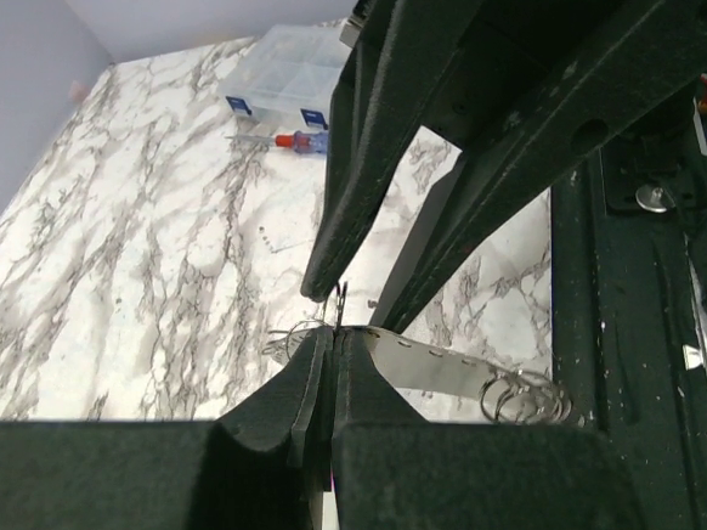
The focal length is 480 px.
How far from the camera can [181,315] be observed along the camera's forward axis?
453 millimetres

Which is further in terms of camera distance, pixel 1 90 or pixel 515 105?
pixel 1 90

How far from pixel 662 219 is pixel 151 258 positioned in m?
0.478

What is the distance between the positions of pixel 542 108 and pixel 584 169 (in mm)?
339

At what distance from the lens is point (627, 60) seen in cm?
10.3

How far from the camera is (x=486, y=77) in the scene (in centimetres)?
14.3

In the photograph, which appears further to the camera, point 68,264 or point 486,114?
point 68,264

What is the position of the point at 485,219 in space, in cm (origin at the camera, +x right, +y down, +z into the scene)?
(3.5, -1.2, 12.8)

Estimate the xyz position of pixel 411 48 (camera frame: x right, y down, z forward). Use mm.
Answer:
(13, -49, 110)

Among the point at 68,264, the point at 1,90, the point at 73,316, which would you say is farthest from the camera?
the point at 1,90

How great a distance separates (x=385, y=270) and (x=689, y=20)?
0.322 metres

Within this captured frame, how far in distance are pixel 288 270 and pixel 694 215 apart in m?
0.331

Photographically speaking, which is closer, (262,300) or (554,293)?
(554,293)

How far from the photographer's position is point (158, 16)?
29.99 inches

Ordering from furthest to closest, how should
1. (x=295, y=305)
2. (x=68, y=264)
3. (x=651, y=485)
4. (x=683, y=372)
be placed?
1. (x=68, y=264)
2. (x=295, y=305)
3. (x=683, y=372)
4. (x=651, y=485)

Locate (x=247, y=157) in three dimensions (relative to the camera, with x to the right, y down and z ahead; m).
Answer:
(-0.124, -0.125, 0.559)

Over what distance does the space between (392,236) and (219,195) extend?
8.69 inches

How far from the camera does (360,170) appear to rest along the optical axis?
12.4cm

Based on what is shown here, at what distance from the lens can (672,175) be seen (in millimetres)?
370

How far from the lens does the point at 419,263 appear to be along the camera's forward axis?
137 millimetres

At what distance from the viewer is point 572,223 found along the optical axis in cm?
39.1

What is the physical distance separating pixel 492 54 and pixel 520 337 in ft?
0.813

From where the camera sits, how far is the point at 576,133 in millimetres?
117
